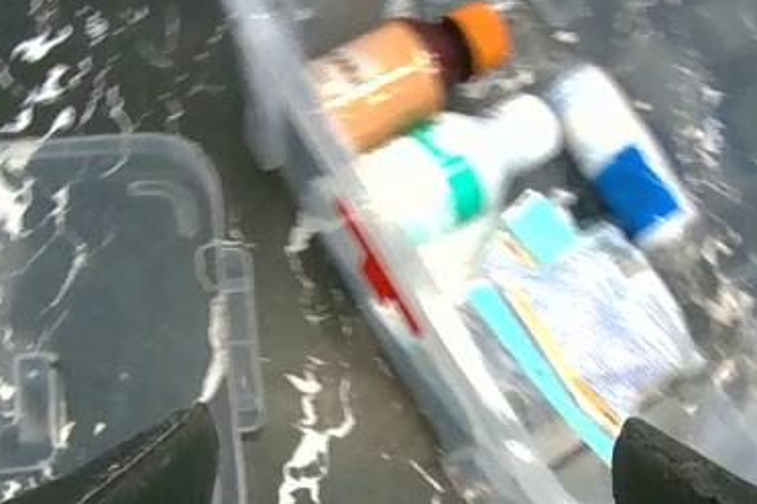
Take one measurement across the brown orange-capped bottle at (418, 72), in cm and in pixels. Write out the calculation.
Real span ~ 4.0 cm
Edge pixels: (391, 20), (438, 110)
Span in pixels = sqrt((438 - 391)**2 + (110 - 20)**2) = 102 px
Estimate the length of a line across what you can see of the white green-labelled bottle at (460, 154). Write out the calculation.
Real span ~ 4.3 cm
Edge pixels: (442, 115), (488, 212)
Span in pixels = sqrt((488 - 442)**2 + (212 - 115)**2) = 107 px
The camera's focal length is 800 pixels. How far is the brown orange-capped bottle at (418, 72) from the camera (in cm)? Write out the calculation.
Depth = focal length * real span / span in pixels = 800 * 4.0 / 102 = 31.4 cm
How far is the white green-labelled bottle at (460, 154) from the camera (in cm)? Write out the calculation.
Depth = focal length * real span / span in pixels = 800 * 4.3 / 107 = 32.1 cm
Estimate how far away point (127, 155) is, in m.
0.33
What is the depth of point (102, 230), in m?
0.33
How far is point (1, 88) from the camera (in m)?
0.33
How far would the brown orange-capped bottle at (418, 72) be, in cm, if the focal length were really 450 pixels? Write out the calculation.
Depth = focal length * real span / span in pixels = 450 * 4.0 / 102 = 17.6 cm
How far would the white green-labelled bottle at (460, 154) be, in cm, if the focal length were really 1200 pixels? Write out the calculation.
Depth = focal length * real span / span in pixels = 1200 * 4.3 / 107 = 48.2 cm
